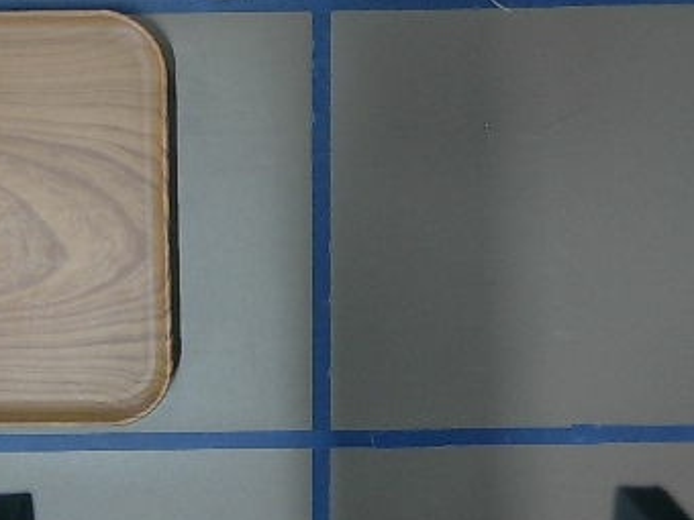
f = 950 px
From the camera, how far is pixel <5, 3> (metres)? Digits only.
0.471

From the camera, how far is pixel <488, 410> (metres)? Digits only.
0.546

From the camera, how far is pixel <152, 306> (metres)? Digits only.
0.512

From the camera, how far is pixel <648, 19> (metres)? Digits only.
0.507

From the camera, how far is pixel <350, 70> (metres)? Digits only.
0.497

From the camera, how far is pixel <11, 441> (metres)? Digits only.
0.523

